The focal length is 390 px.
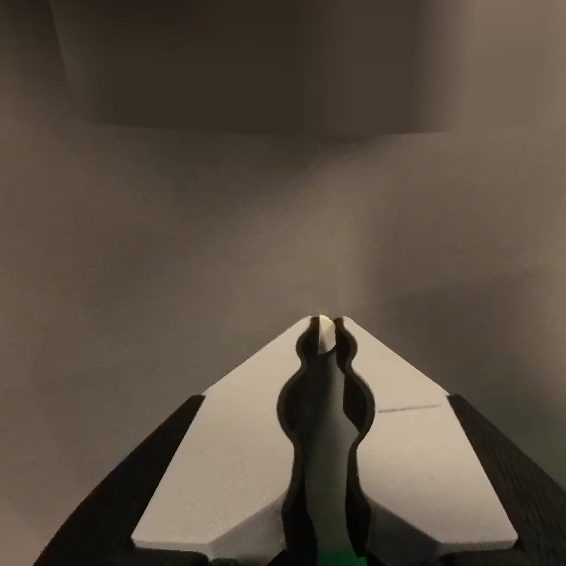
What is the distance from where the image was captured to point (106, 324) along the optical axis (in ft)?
0.514

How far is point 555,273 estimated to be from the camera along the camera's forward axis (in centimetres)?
14.7

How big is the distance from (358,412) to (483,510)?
43 millimetres

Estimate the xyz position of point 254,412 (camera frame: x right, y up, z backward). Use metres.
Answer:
(-0.006, -0.030, -0.088)

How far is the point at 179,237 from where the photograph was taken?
0.488 feet

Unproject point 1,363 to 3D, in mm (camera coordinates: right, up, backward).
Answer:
(-107, -33, -161)

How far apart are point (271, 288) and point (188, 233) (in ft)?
0.112

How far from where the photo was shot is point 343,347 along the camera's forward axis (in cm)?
11.9

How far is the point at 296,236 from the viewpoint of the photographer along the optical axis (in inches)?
5.80

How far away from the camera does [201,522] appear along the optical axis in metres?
0.063

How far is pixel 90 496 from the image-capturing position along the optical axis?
7.0cm

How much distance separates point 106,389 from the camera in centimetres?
16.3

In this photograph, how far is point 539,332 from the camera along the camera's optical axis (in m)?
0.153

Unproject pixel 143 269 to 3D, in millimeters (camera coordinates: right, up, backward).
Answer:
(-49, 3, -151)
